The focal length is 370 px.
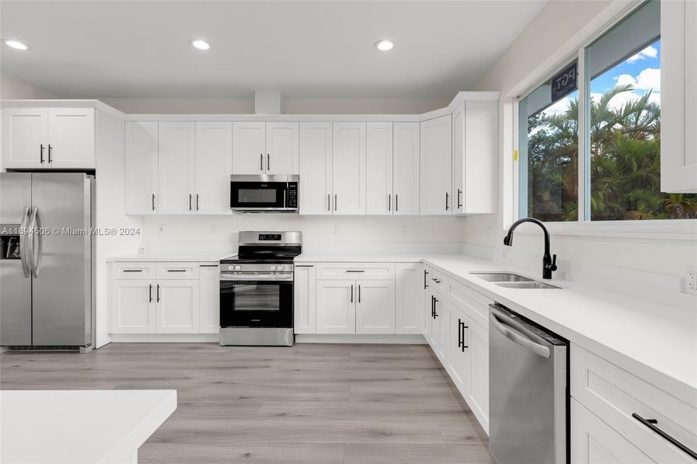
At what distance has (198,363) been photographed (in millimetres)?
3266

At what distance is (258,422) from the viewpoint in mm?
2297

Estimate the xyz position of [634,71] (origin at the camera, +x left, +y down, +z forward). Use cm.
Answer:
(-145, -81, 185)

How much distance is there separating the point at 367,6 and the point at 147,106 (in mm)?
3160

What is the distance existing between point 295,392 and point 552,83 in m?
2.98

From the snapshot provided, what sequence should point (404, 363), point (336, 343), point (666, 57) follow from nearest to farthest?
point (666, 57) → point (404, 363) → point (336, 343)

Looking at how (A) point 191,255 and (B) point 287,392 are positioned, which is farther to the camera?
(A) point 191,255

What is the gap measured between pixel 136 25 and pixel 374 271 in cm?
292

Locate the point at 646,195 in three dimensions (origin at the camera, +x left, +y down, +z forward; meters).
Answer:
(-1.44, -0.18, 1.76)

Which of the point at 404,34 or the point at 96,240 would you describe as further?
the point at 96,240

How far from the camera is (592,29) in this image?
2.12 m

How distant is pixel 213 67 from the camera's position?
11.6ft

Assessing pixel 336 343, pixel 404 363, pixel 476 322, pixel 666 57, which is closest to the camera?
pixel 666 57

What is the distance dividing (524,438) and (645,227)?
42.6 inches

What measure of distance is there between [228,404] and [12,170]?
3293 mm

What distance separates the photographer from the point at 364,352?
11.8 ft

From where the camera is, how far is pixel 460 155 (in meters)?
3.51

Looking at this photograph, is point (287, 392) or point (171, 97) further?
point (171, 97)

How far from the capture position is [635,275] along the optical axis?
1.68 m

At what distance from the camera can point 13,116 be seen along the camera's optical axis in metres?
3.62

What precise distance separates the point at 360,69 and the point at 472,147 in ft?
4.31

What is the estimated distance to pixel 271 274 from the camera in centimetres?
374

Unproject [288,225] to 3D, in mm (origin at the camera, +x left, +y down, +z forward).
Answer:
(714, -79, 4383)
